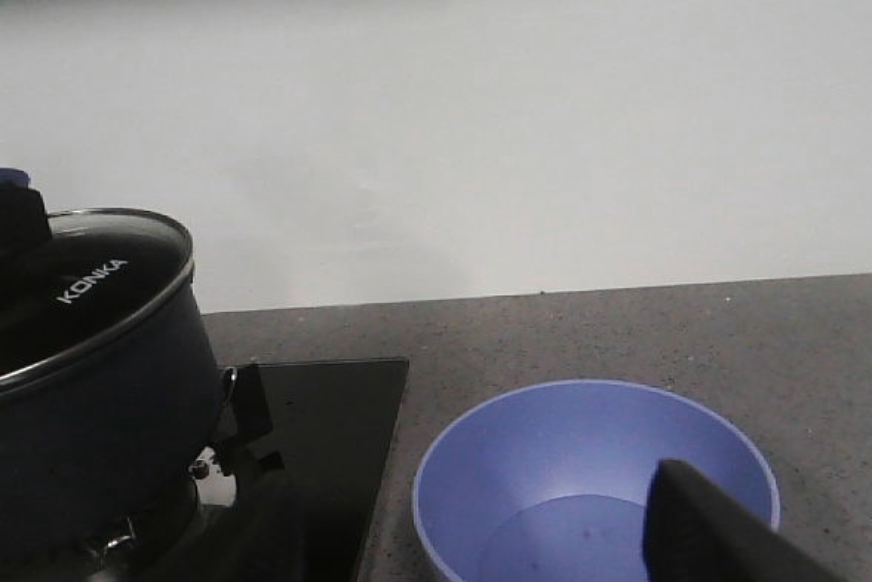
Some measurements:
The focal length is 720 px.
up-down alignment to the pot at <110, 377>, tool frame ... 56 mm down
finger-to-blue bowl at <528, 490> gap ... 270 mm
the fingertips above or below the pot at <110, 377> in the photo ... Below
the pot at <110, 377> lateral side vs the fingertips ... Left
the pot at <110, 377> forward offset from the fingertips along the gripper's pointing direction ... 173 mm
